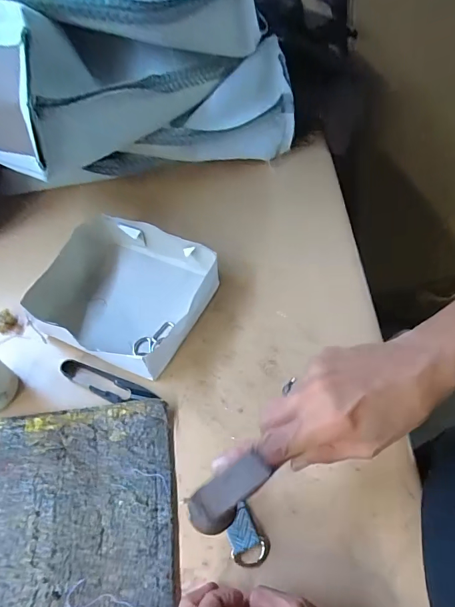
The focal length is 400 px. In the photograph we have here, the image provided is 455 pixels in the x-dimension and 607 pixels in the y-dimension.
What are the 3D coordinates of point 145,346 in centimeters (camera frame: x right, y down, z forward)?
(-7.5, 4.6, 37.7)

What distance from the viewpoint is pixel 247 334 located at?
15.11 inches

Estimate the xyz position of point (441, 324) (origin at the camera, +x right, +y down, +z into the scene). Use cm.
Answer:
(14.1, 1.6, 25.1)

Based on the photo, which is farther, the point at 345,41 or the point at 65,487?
the point at 345,41

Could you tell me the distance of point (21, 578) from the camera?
0.846 feet

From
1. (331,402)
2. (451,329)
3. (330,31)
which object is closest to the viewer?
(331,402)

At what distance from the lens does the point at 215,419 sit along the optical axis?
1.085 ft

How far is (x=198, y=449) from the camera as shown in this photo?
1.031 ft

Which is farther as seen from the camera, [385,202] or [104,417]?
[385,202]

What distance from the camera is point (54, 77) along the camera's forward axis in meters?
0.380

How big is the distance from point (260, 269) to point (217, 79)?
0.690 feet

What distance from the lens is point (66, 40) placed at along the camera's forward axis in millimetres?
405

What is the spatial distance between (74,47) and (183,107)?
0.361 ft

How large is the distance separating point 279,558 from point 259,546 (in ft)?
0.056

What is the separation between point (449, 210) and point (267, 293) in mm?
777

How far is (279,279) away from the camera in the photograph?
0.437 meters

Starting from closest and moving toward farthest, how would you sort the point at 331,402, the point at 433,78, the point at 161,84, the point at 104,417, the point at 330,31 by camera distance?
1. the point at 331,402
2. the point at 104,417
3. the point at 161,84
4. the point at 330,31
5. the point at 433,78

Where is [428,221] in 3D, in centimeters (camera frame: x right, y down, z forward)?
(49.8, -18.4, 99.9)

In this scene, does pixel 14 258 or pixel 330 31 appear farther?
pixel 330 31

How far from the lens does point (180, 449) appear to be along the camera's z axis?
12.43 inches

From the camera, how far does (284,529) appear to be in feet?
0.884

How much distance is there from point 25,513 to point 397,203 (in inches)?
37.75

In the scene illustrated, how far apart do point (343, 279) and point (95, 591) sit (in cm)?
36.1
